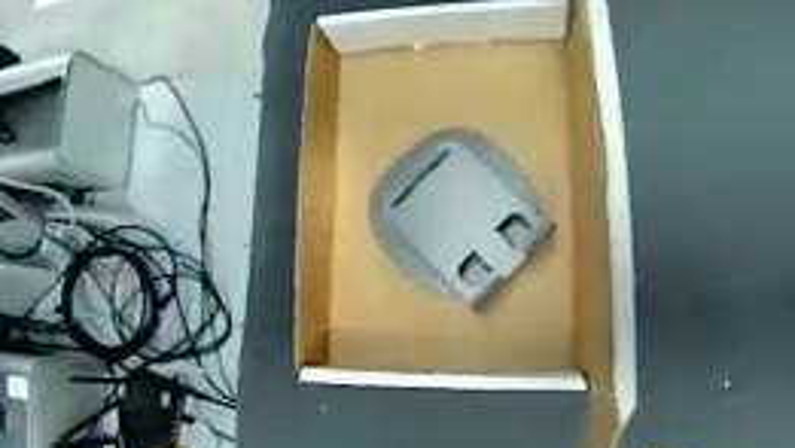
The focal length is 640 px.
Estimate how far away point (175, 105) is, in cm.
118.1
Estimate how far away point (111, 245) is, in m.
1.10
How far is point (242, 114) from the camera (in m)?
1.15
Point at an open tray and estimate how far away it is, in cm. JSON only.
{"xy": [309, 202], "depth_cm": 34.4}
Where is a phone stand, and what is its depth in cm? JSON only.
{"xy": [464, 220], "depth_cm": 33.2}
